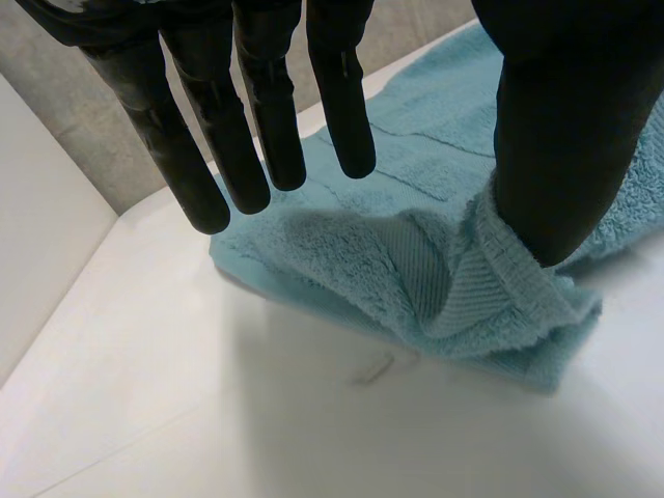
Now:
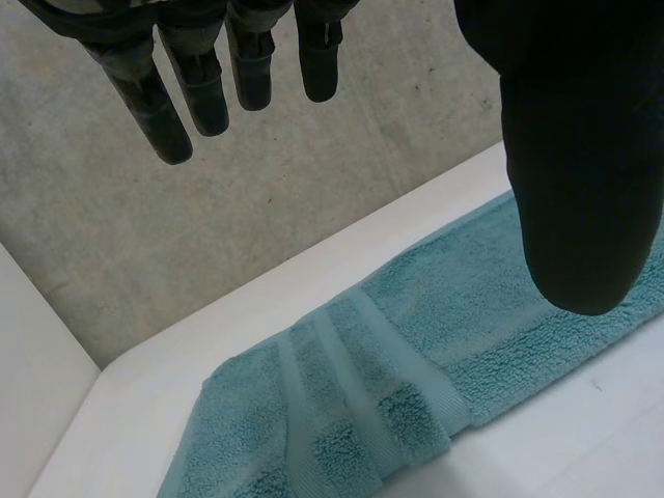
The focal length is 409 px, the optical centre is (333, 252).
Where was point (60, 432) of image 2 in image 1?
[85, 258]
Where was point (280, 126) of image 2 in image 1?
out of view
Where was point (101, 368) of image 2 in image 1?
[118, 214]
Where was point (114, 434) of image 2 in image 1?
[134, 254]
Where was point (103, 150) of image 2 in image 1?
out of view
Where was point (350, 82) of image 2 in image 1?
out of view
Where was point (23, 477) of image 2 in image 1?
[56, 285]
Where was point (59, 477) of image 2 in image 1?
[88, 286]
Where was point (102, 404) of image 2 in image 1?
[121, 237]
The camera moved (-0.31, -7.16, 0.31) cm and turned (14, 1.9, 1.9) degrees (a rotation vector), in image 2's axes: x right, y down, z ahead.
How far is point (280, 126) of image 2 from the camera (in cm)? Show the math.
In image 1: out of view, so can't triangulate
Estimated depth: about 64.1 cm
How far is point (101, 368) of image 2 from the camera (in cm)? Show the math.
In image 1: (118, 214)
Lens distortion: small
Without the rotation = (118, 214) rotated by (-14, -1.9, -1.9) degrees = (99, 322)
Shift in y = 322 - 368 = -46 px
Pixels from centre = 322 - 252 = 70 px
Depth = (focal length * move down - pixels from centre * move ahead) / shift = (409 * (-7.16) - 70 * 0.31) / (-46) = (-2928.44 - 21.7) / (-46) = -2950.14 / (-46) = 64.1 cm
